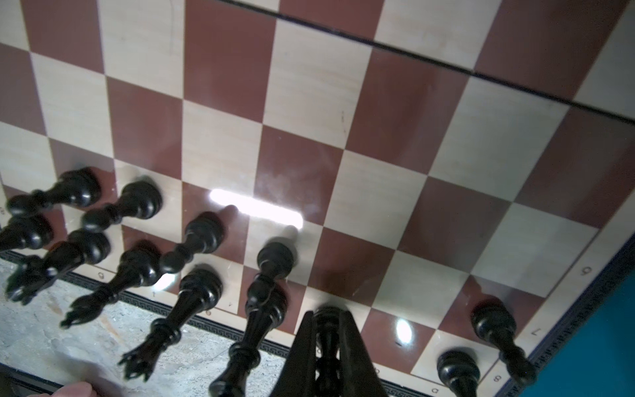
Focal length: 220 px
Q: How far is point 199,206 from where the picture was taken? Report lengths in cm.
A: Roughly 9.7 centimetres
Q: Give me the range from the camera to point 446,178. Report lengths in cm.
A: Roughly 7.9 centimetres
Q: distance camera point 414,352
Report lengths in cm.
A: Roughly 10.8 centimetres
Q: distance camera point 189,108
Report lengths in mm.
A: Roughly 83 millimetres
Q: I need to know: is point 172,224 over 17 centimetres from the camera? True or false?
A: False
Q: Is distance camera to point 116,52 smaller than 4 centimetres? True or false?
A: False
